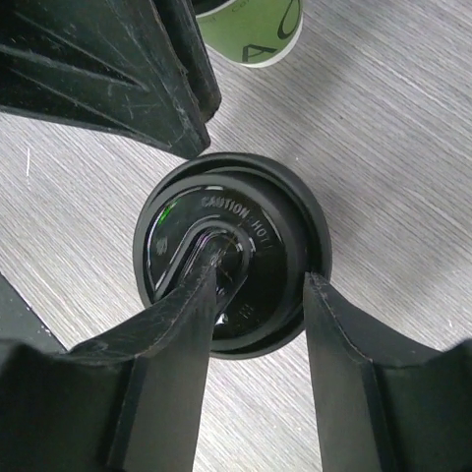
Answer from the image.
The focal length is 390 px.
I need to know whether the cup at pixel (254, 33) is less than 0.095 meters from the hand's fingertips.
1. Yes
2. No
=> 2
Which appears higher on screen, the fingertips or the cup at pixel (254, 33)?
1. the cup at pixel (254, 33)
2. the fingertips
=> 1
